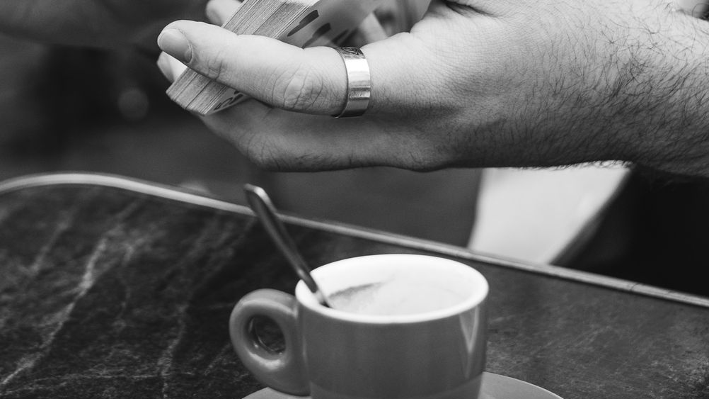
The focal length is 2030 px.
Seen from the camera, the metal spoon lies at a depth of 676 millimeters.
